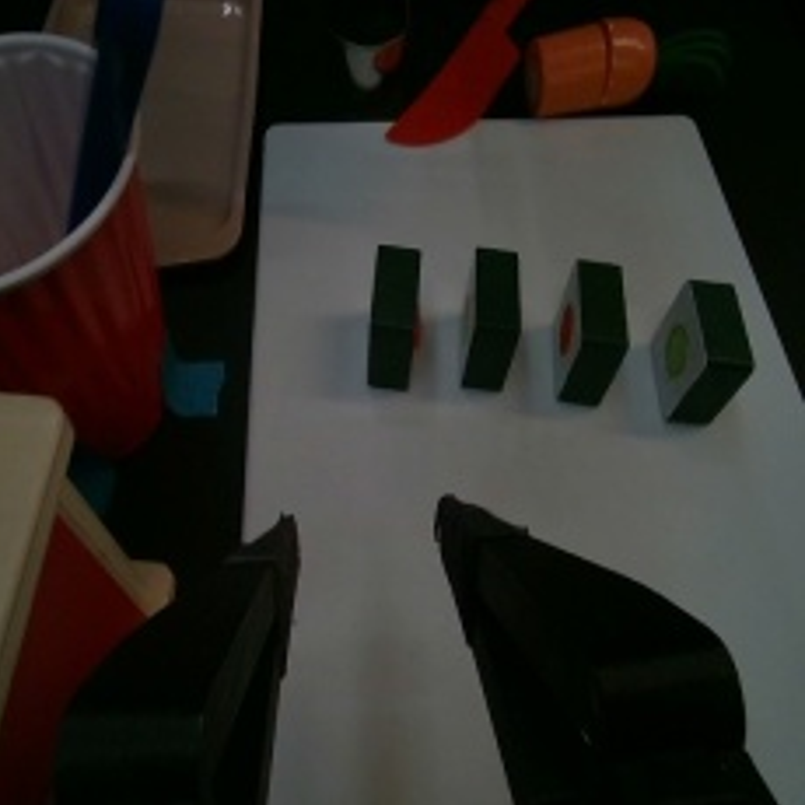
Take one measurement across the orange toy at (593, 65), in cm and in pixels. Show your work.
Real size ≈ 8.0 cm
Edges: (528, 74), (656, 58)
Apparent size = √((656 − 528)² + (74 − 58)²) = 129 px
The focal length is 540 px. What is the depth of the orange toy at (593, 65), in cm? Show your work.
Distance = focal length × real size ÷ apparent size = 540 × 8.0 ÷ 129 = 33.5 cm
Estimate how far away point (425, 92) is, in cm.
35.0
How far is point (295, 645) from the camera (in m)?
0.223
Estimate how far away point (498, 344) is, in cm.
24.3
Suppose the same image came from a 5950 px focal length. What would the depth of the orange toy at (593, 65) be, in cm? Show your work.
Distance = focal length × real size ÷ apparent size = 5950 × 8.0 ÷ 129 = 369.0 cm
